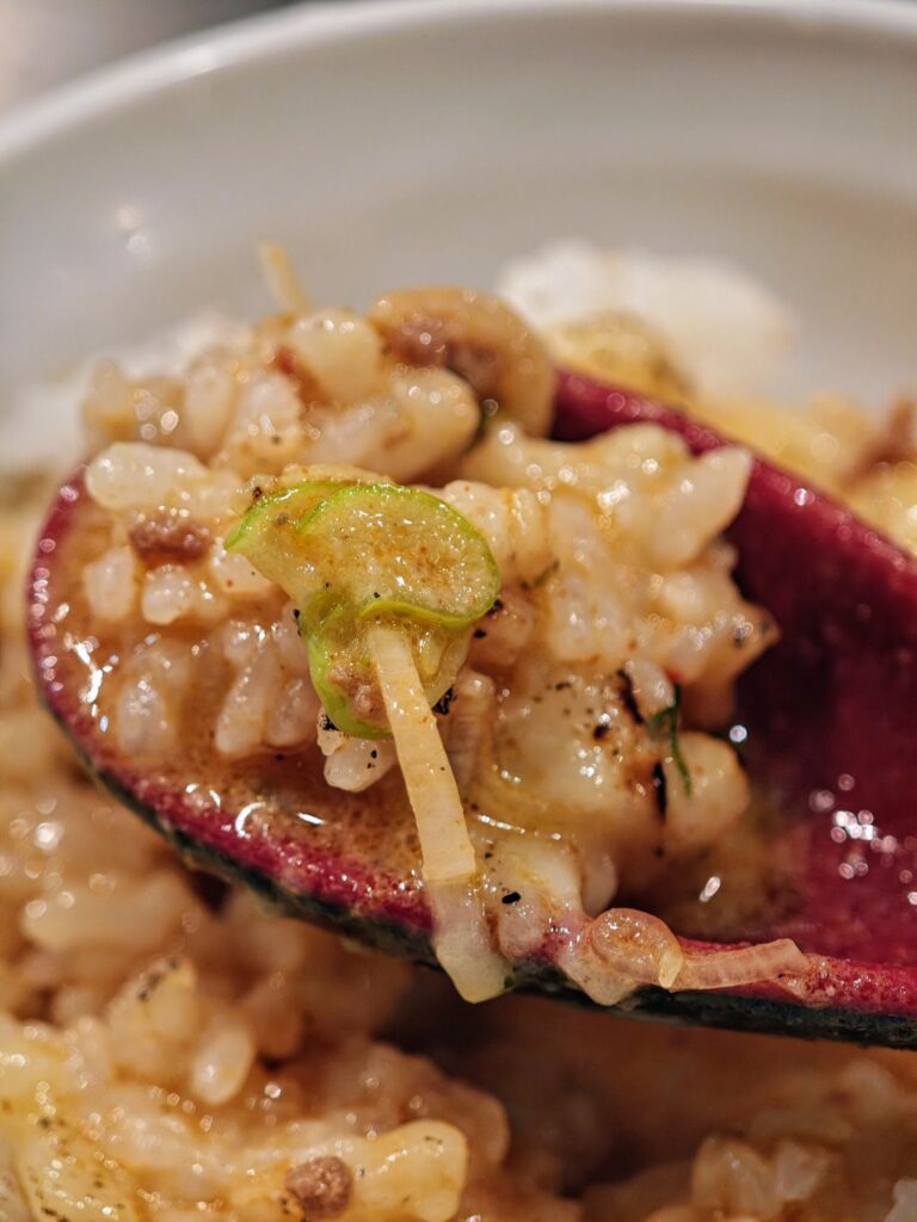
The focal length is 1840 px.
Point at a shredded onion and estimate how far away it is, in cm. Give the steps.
Location: (438, 822)
Edge pixels: (387, 628), (481, 999)
Apparent size = √((481 - 387)² + (999 - 628)²) = 383 px
Real size ≈ 2.0 cm
Distance = focal length · real size / apparent size = 1840 · 2.0 / 383 = 9.6 cm
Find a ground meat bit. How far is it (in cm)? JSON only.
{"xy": [447, 352], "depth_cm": 11.8}
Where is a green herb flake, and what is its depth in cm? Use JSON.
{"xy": [670, 734], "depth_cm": 11.0}
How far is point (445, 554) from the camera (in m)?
0.101
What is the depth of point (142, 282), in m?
0.163
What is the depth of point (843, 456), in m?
0.151
